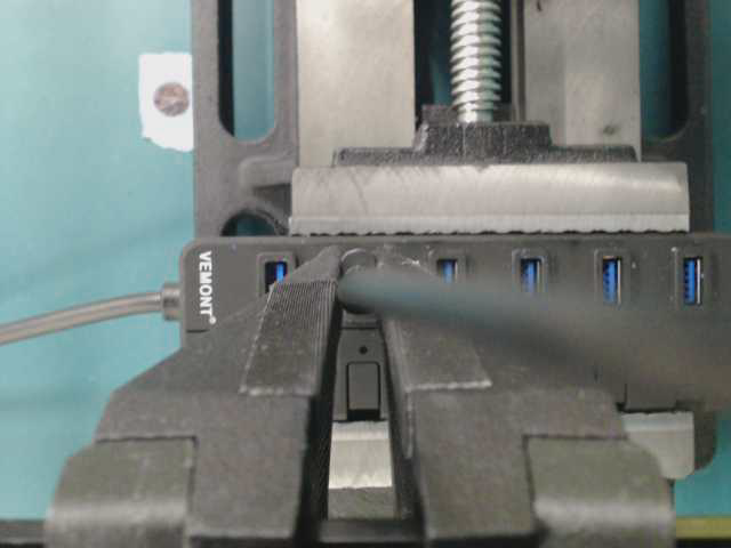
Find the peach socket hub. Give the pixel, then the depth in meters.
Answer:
This photo doesn't show any peach socket hub.
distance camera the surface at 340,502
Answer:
From the viewpoint of this photo, the surface at 340,502 is 0.191 m away.
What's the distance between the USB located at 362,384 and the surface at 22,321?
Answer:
distance from the USB located at 362,384 to the surface at 22,321 is roughly 0.090 m
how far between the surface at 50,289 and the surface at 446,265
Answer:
Measured in 3D, the distance from the surface at 50,289 to the surface at 446,265 is 0.127 m.
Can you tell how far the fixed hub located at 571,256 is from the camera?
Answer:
The depth of the fixed hub located at 571,256 is 0.184 m.
